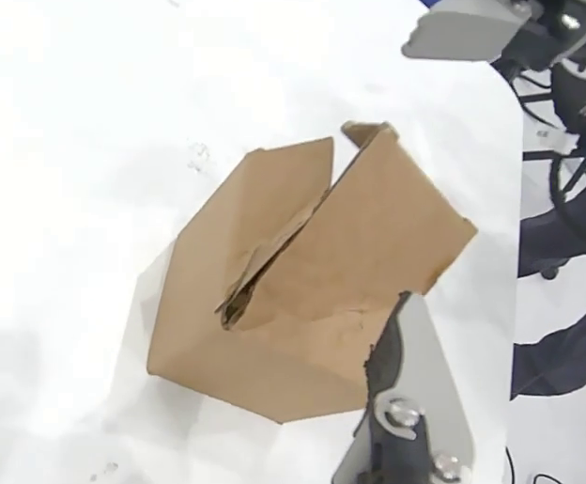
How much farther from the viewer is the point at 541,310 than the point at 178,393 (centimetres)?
158.8cm.
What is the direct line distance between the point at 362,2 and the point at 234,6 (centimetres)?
18.2cm.
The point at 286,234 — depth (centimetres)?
15.1cm.
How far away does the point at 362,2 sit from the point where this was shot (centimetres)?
50.8cm.
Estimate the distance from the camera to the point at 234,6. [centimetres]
37.9cm.
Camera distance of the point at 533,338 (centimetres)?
169.0cm.
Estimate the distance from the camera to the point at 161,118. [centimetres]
28.1cm.
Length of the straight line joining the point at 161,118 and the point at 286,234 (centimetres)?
17.0cm.
